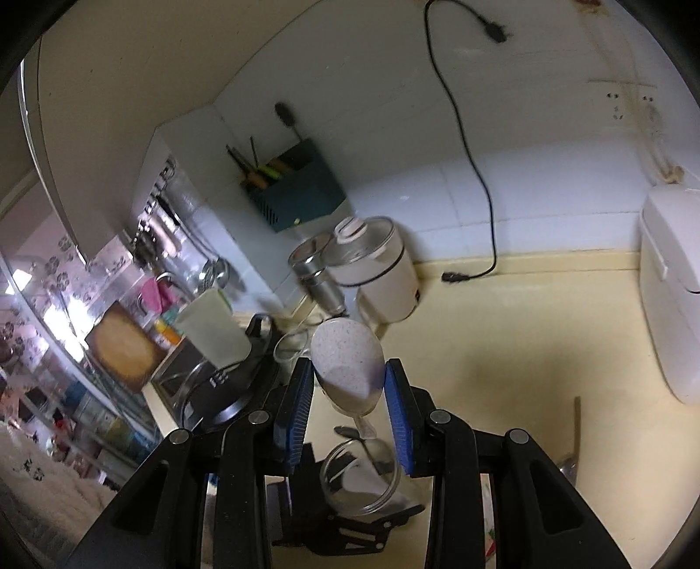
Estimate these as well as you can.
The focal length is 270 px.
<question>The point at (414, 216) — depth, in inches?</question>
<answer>21.4in.</answer>
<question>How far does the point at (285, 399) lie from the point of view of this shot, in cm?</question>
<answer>9.1cm.</answer>
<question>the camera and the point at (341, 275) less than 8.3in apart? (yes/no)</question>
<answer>No.</answer>
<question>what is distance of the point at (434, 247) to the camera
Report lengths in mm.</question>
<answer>575mm.</answer>
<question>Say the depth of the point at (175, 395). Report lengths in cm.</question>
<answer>83.6cm.</answer>
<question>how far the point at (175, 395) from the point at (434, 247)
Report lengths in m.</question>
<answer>1.007m.</answer>
